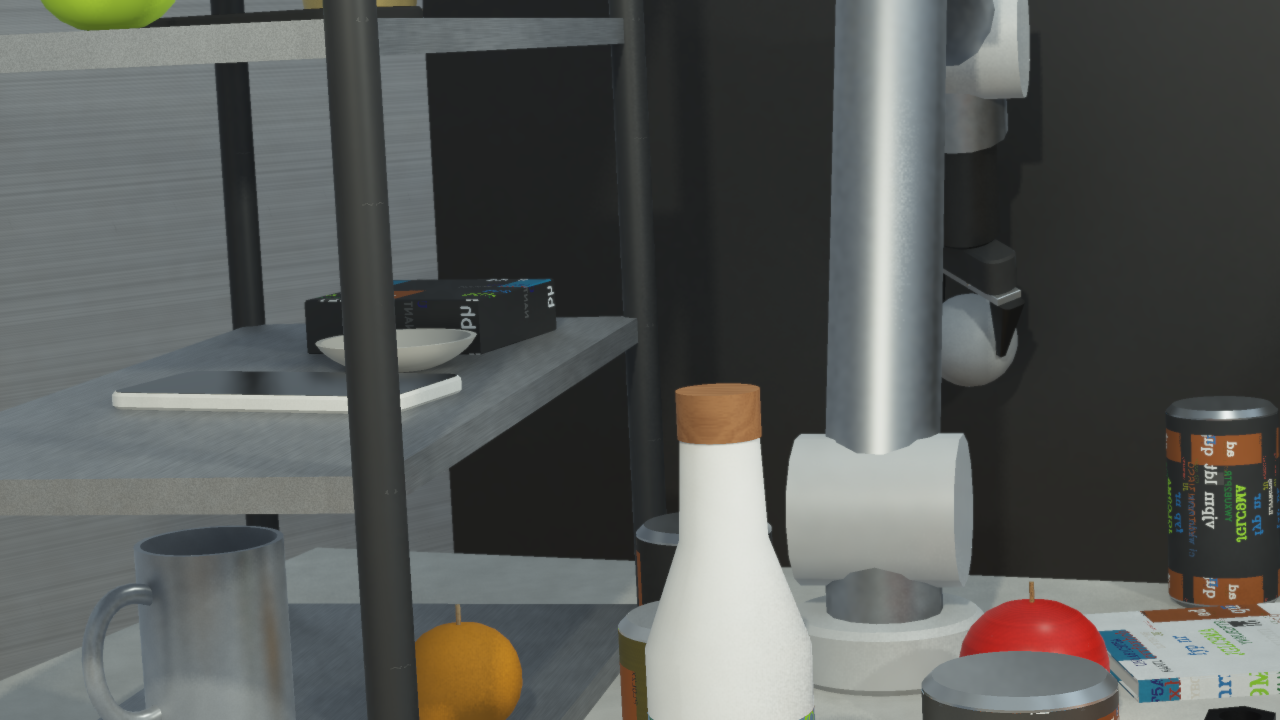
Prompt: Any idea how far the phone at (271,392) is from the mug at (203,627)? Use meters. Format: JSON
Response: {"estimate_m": 0.12}

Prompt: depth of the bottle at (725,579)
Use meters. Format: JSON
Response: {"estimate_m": 0.84}

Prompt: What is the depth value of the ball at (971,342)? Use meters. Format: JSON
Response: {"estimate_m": 1.69}

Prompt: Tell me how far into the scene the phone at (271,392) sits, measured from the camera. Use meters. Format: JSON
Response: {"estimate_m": 1.12}

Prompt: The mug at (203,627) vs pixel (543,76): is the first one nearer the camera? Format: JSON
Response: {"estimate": true}

